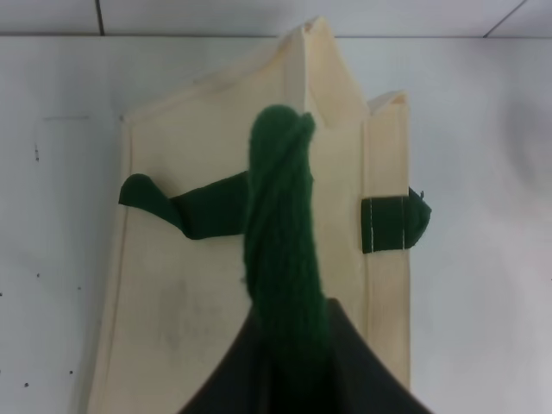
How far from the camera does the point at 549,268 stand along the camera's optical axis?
0.548 meters

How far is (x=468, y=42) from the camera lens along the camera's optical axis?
1.920 feet

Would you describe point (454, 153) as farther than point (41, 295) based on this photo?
Yes

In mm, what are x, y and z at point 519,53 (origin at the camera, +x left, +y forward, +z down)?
(-275, 595, -169)

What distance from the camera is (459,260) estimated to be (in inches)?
20.88

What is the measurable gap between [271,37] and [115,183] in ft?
0.711

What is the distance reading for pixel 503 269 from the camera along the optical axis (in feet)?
1.763

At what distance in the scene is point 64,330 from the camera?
0.449 metres

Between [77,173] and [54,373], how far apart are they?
6.76 inches

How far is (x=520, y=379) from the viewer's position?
0.517 m

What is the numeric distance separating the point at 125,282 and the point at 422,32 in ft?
1.303

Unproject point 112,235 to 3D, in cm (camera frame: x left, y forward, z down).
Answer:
(14.5, 47.1, 2.8)

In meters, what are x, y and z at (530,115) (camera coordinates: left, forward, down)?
(-0.279, 0.581, -0.097)

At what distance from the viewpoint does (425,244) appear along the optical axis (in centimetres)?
52.6

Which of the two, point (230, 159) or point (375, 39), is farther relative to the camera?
point (375, 39)

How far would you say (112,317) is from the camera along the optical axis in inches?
17.85

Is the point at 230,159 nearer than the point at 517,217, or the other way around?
the point at 230,159

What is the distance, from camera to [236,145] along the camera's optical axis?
0.454 metres

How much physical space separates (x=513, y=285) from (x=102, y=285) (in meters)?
0.400

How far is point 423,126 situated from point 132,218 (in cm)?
30.9

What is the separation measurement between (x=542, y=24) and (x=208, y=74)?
36.9 centimetres
